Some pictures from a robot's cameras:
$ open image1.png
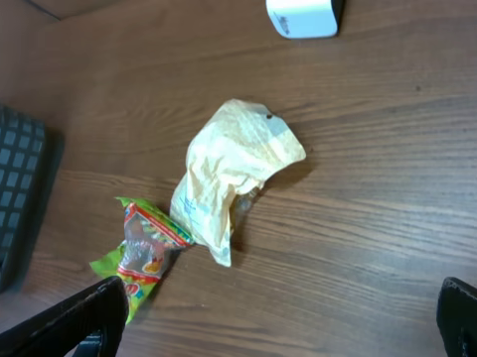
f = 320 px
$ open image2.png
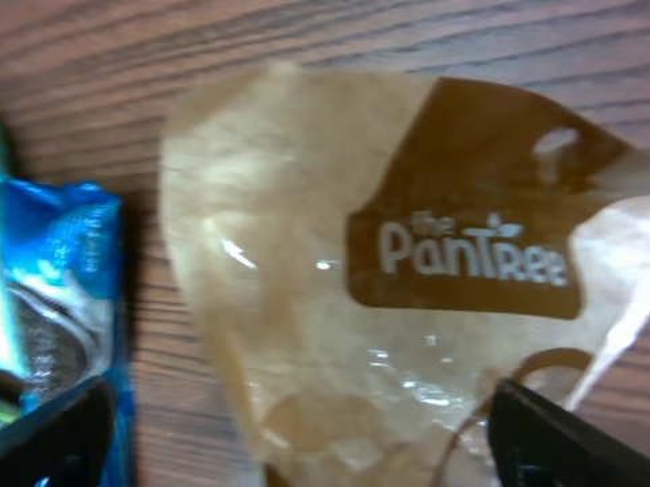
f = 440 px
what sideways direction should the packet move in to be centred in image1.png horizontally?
Right

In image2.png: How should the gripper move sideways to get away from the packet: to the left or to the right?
Left

